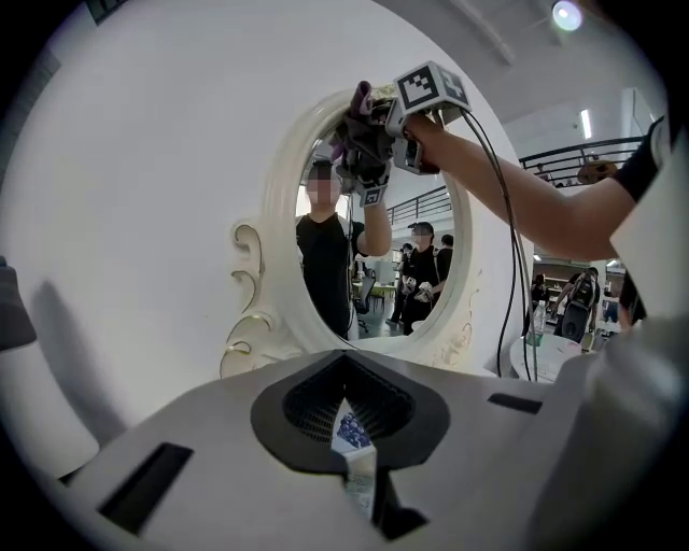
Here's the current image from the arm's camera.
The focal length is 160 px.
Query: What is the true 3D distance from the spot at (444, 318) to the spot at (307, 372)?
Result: about 16.5 inches
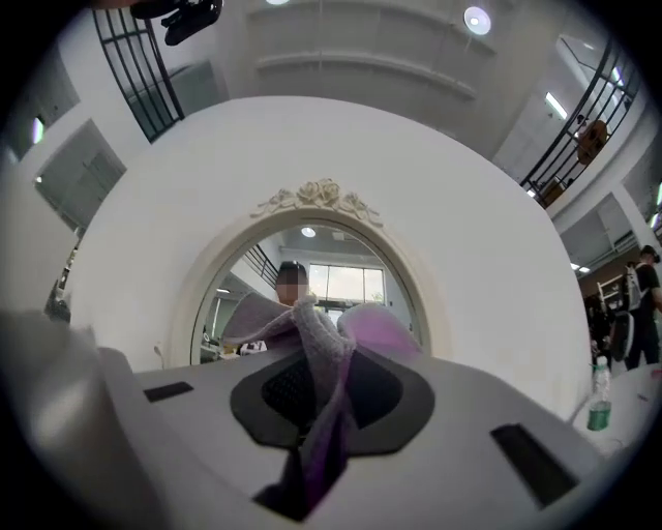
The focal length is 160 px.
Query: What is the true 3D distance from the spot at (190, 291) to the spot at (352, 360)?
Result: about 13.5 inches
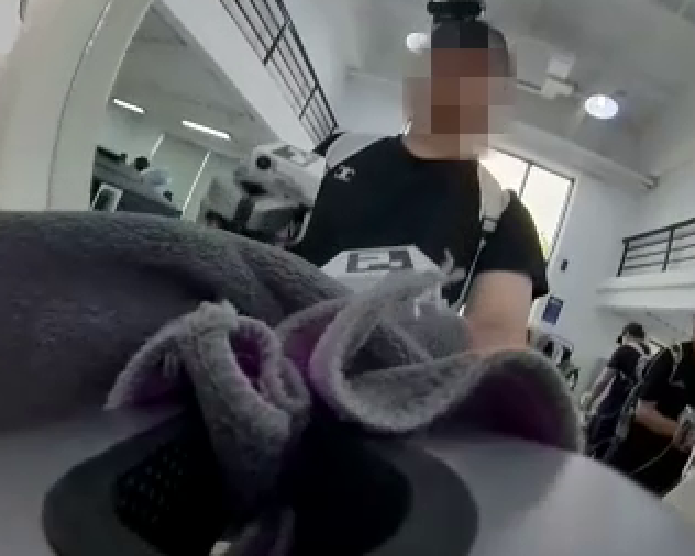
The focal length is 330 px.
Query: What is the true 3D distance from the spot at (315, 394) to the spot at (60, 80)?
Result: about 8.9 inches
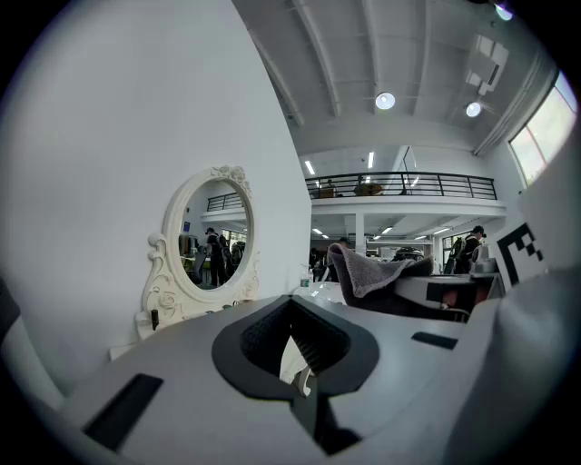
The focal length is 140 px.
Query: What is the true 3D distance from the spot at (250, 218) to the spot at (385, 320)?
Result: about 33.4 inches
